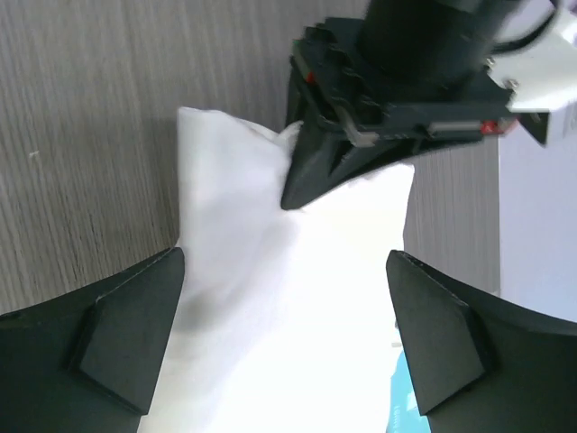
I need to line up with the white cloth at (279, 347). How far sideways?
Centering the tool tip on the white cloth calls for a sideways translation of 0.003 m to the left.
Need depth of the white cloth from the camera.
Judging by eye, the white cloth is 0.223 m from the camera.
